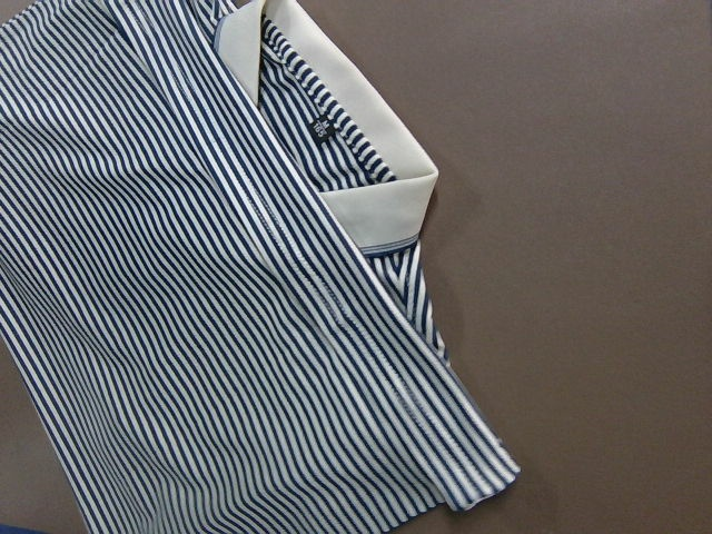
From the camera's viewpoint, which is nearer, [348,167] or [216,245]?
[348,167]

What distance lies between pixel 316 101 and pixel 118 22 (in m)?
0.168

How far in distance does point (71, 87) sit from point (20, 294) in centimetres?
17.0

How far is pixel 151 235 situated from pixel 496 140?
9.34 inches

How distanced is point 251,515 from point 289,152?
23.9 cm

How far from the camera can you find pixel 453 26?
28.6 cm

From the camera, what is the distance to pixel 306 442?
1.047 feet

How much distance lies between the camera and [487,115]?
279 mm

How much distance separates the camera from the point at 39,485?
0.397 m

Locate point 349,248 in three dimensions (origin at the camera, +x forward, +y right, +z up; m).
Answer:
(0.301, -0.004, 0.010)

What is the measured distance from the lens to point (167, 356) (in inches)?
14.53

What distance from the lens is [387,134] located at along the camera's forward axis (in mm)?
295

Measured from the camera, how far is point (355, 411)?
0.987ft

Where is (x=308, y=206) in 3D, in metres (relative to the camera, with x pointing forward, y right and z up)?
(0.310, -0.029, 0.036)

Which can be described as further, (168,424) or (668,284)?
(168,424)

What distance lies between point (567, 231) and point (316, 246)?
140 mm

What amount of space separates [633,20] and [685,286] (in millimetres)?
134

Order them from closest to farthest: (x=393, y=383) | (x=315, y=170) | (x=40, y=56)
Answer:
(x=393, y=383) < (x=315, y=170) < (x=40, y=56)

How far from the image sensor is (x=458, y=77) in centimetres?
28.5

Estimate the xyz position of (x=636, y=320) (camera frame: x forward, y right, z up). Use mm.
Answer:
(253, 138, -27)

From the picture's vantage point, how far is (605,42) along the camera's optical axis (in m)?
0.259

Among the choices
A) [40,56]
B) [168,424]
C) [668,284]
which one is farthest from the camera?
[40,56]

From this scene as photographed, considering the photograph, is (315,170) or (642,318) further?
(315,170)
